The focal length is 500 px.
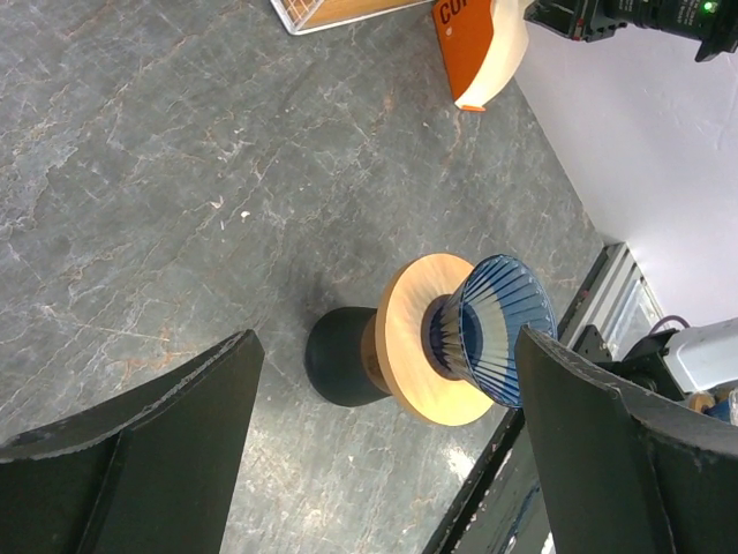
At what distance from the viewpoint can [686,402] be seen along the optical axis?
53.8 cm

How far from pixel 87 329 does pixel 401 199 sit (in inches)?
12.83

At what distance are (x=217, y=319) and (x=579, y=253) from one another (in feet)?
1.85

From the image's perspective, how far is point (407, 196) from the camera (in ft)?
1.81

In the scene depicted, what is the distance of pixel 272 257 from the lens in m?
0.44

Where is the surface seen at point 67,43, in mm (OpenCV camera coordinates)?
(-222, -172, 375)

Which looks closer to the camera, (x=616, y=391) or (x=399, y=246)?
(x=616, y=391)

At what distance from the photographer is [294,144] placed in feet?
1.56

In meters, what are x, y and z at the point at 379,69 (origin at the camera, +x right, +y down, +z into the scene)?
(0.013, -0.235, 0.564)

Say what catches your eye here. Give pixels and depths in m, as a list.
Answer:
- orange packet (461,46): 0.609 m

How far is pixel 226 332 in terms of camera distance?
1.323ft

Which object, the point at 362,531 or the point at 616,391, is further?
the point at 362,531

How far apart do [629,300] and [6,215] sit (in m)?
0.82

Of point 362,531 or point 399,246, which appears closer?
point 362,531

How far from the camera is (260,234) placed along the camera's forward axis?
43.7 centimetres

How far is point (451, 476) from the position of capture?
512mm

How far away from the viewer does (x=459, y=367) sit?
0.30 m

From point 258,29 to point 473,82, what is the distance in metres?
0.26
